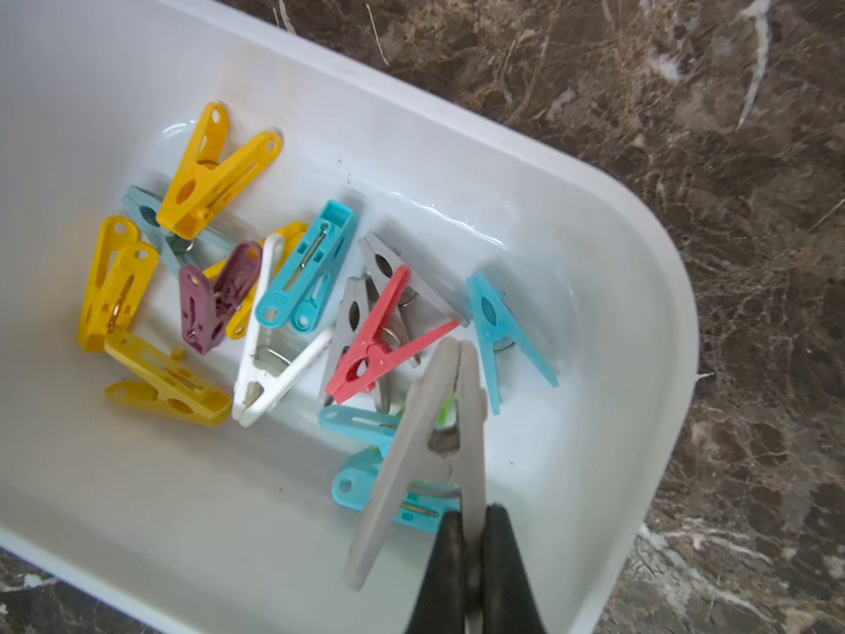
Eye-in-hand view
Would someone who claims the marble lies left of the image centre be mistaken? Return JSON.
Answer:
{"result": "yes"}
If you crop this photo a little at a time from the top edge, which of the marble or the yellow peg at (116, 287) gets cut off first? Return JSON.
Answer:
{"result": "the marble"}
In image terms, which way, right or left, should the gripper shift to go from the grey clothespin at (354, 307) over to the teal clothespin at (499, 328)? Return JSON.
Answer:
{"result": "right"}
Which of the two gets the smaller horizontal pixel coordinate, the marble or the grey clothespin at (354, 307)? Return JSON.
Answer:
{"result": "the grey clothespin"}
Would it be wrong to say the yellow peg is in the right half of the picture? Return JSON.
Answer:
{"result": "yes"}
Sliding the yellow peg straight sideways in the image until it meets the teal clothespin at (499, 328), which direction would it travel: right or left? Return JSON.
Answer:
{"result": "right"}
